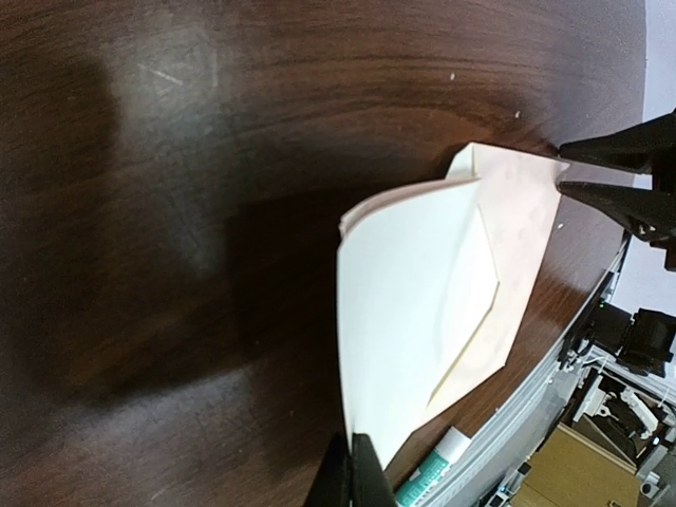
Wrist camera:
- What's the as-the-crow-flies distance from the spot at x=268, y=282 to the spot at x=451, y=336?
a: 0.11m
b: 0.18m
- a
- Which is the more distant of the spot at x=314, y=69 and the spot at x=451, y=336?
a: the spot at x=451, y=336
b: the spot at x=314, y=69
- a
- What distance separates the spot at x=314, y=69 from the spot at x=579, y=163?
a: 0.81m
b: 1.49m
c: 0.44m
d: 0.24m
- d
